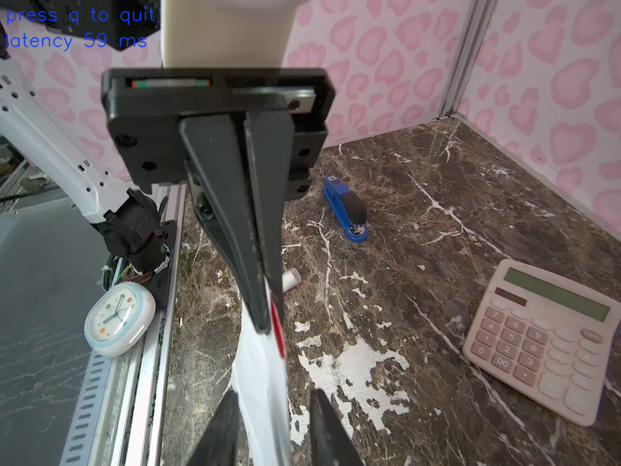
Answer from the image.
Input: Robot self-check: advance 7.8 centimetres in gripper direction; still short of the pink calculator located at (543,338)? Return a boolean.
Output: True
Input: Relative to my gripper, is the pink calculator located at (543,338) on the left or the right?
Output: right
